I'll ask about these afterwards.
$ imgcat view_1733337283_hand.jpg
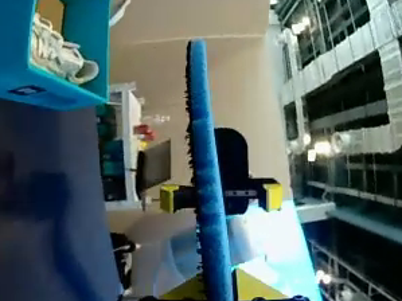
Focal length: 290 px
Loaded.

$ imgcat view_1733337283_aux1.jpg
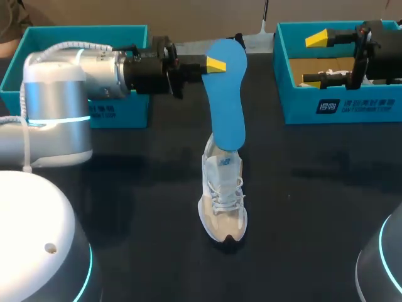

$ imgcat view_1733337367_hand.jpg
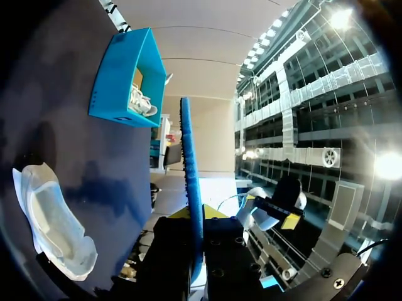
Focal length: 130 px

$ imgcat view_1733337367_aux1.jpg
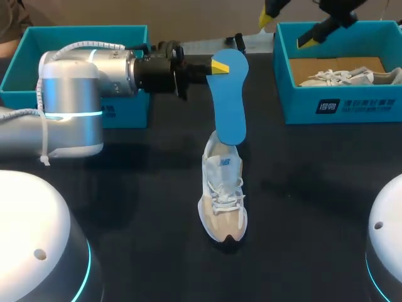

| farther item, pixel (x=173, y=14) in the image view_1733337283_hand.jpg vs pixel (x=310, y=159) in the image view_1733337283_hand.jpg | pixel (x=310, y=159) in the image view_1733337283_hand.jpg |
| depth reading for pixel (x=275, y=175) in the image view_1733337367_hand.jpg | 553 centimeters |
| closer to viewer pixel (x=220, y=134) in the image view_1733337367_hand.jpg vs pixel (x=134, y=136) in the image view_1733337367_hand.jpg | pixel (x=134, y=136) in the image view_1733337367_hand.jpg |
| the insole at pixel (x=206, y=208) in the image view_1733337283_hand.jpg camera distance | 8 centimeters |
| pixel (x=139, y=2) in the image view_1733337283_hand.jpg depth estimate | 229 centimeters |
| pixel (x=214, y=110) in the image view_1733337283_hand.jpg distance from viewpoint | 250 centimeters |
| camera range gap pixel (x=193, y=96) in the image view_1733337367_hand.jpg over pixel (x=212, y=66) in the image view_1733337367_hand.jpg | 58 centimeters |
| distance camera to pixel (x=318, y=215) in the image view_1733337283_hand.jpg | 667 centimeters |
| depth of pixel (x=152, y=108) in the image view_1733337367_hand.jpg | 55 centimeters |
